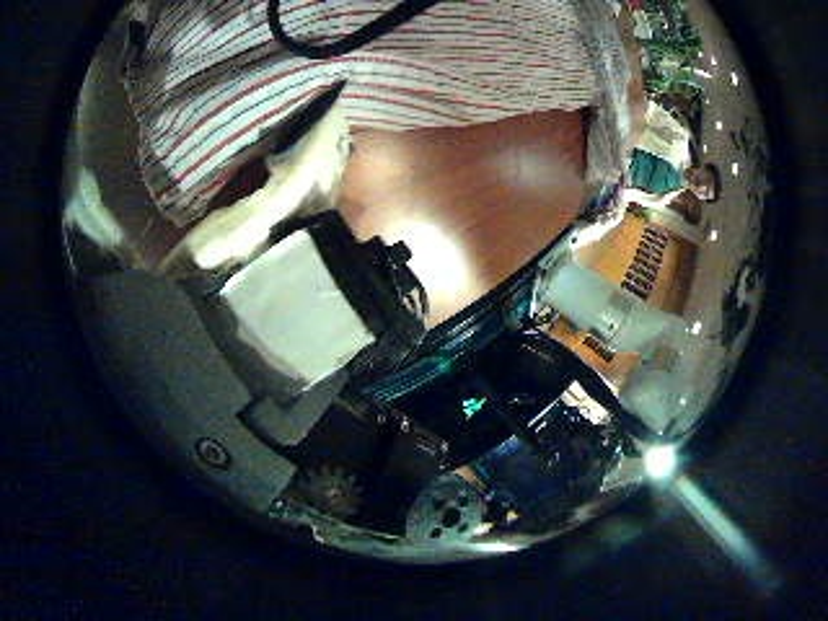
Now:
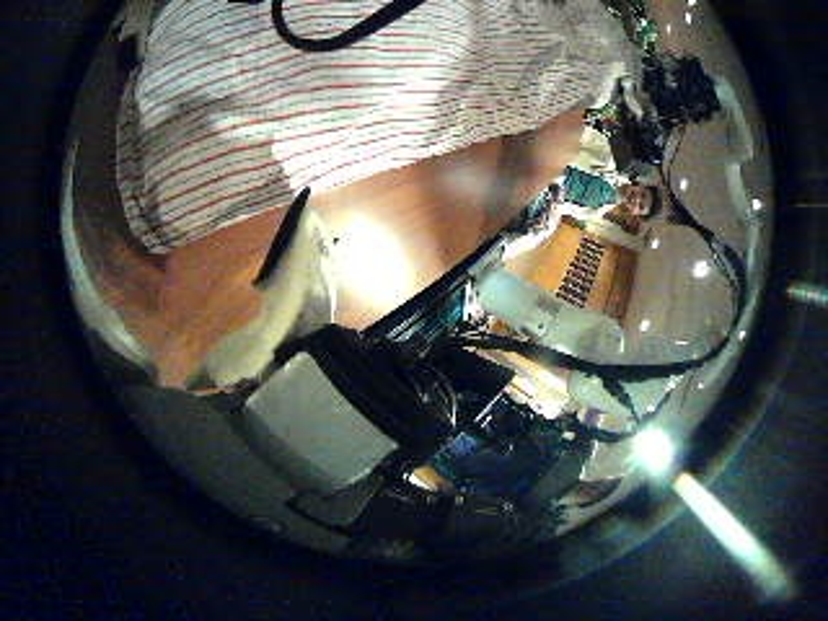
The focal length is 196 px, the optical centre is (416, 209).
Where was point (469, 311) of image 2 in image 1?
[535, 309]
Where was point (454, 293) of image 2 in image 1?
[518, 291]
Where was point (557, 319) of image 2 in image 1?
[629, 318]
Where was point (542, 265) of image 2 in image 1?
[605, 261]
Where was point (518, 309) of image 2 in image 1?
[588, 306]
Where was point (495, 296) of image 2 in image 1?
[564, 292]
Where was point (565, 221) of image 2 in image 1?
[631, 209]
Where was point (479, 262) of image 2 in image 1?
[550, 255]
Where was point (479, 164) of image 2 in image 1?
[560, 136]
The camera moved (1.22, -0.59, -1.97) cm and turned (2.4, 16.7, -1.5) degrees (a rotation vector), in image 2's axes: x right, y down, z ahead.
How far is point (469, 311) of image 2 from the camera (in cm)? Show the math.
Match in image 1: (535, 309)
Lens distortion: too large to triangulate
Depth ~ 39.0 cm
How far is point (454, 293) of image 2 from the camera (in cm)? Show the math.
Match in image 1: (518, 291)
Lens distortion: too large to triangulate
Depth ~ 32.9 cm
